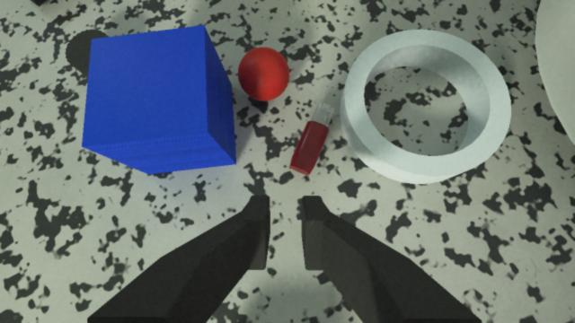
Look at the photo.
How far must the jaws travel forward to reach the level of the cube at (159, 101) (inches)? About 0.3 inches.
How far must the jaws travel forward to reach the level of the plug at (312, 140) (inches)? About 1.8 inches.
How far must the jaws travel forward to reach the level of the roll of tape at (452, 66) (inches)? About 2.5 inches.
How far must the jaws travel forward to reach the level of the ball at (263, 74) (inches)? About 1.8 inches.
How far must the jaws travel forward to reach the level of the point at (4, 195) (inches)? About 2.2 inches.
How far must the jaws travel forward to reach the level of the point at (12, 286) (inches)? About 1.1 inches.
